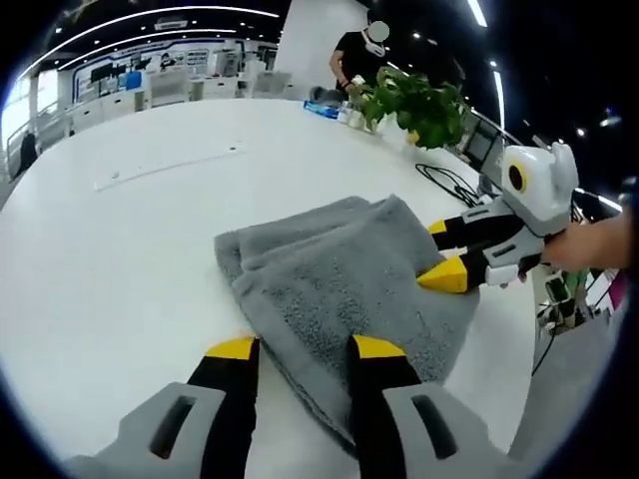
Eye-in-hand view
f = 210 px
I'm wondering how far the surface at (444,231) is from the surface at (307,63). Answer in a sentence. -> Taking depth into account, the surface at (307,63) and the surface at (444,231) are 329.2 cm apart.
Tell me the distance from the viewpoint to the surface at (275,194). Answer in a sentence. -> The surface at (275,194) is at a depth of 24.5 cm.
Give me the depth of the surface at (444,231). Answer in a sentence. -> Along the camera's viewing axis, the surface at (444,231) is 19.4 cm out.
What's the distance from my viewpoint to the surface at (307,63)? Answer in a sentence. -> Relative to the camera, the surface at (307,63) sits at a depth of 223.2 cm.
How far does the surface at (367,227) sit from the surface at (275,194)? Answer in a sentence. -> The surface at (275,194) and the surface at (367,227) sit about 12.2 cm from each other.
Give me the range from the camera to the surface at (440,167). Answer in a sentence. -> The surface at (440,167) lies at roughly 67.2 cm from the camera.
